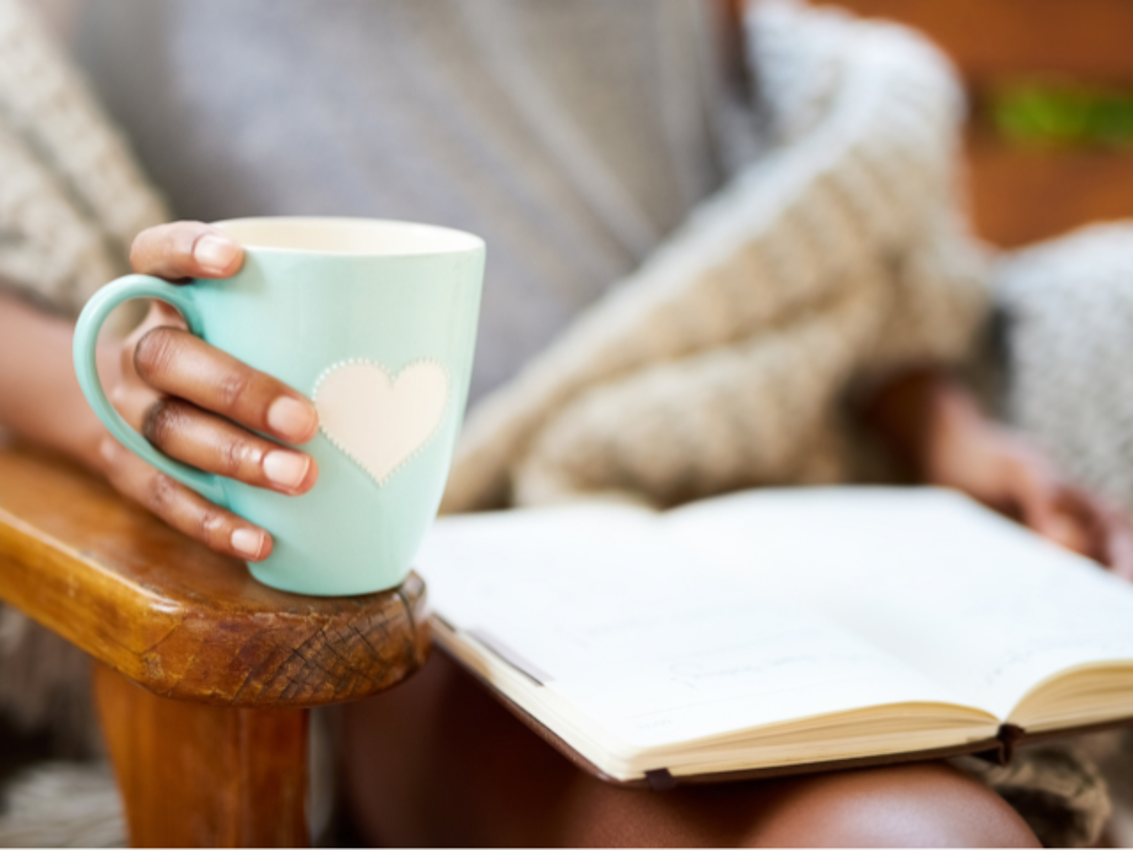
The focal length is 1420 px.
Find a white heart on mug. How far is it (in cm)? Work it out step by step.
Pixel: (381, 411)
Edge pixels: (319, 418), (447, 401)
Size in pixels = √((447 - 319)² + (418 - 401)²) = 129 px
True size ≈ 3.7 cm
Depth = focal length × true size / size in pixels = 1420 × 3.7 / 129 = 40.7 cm
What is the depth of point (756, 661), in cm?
44.5
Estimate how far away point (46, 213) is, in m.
0.55
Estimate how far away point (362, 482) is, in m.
0.41
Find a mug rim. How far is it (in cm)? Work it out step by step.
Pixel: (354, 224)
Edge pixels: (213, 224), (482, 241)
Size in pixels = √((482 - 213)² + (241 - 224)²) = 270 px
True size ≈ 8.6 cm
Depth = focal length × true size / size in pixels = 1420 × 8.6 / 270 = 45.2 cm
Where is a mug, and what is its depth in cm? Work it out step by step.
Pixel: (354, 378)
Edge pixels: (312, 218), (358, 590)
Size in pixels = √((358 - 312)² + (590 - 218)²) = 375 px
True size ≈ 10.7 cm
Depth = focal length × true size / size in pixels = 1420 × 10.7 / 375 = 40.5 cm
